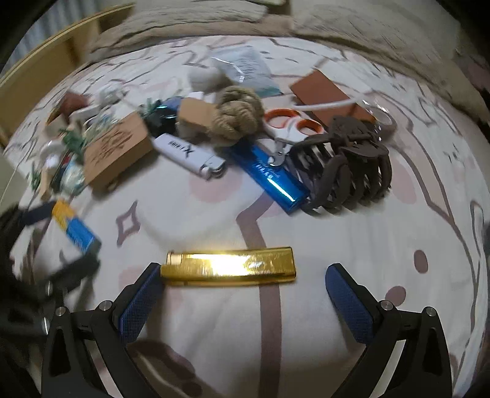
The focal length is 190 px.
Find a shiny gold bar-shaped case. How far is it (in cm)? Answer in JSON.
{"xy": [261, 265], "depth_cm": 10.2}
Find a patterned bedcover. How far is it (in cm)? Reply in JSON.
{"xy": [262, 342], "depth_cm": 8.6}
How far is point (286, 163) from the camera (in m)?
0.137
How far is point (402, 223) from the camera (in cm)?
11.8
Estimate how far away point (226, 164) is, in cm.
14.7
